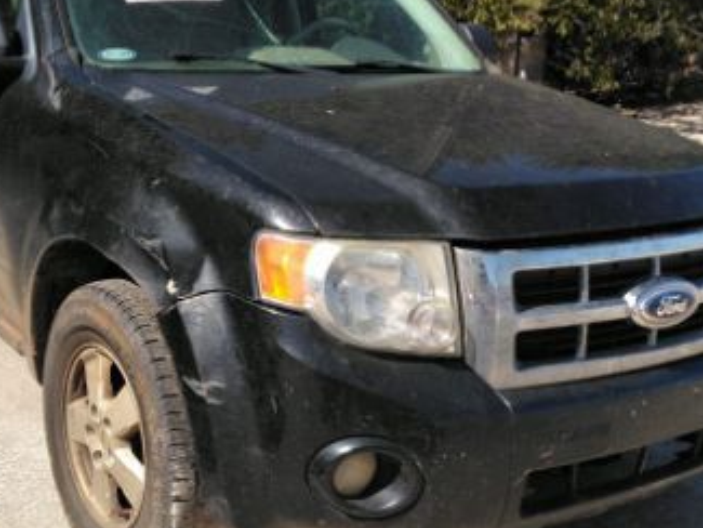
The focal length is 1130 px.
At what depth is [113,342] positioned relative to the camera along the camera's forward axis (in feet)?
9.03

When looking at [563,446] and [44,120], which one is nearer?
[563,446]

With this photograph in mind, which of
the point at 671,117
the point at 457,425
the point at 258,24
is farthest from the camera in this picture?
the point at 671,117

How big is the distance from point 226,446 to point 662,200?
119cm

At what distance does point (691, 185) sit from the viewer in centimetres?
284

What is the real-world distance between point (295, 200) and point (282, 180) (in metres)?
0.09

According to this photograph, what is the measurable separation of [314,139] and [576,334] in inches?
30.4

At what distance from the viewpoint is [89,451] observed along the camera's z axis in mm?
3054

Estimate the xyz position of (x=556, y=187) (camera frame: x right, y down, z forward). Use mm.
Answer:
(464, -173, 2603)

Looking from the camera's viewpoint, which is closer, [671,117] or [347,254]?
[347,254]

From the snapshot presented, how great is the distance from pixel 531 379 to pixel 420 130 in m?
0.77

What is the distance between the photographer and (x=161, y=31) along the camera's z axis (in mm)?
3424

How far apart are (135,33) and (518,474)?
178 centimetres

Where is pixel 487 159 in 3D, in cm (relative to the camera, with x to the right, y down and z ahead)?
(32, -25, 273)

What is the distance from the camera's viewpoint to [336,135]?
2797 mm

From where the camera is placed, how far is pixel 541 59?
37.4 ft

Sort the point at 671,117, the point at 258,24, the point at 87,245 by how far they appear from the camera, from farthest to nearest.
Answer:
the point at 671,117, the point at 258,24, the point at 87,245

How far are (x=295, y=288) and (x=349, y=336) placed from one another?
15 centimetres

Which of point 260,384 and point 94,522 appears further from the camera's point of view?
point 94,522

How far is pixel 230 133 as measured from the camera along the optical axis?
9.05ft

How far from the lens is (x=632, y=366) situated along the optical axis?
2651 millimetres

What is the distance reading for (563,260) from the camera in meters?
2.51

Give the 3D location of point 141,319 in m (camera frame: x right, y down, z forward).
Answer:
(-0.50, 0.13, 2.69)
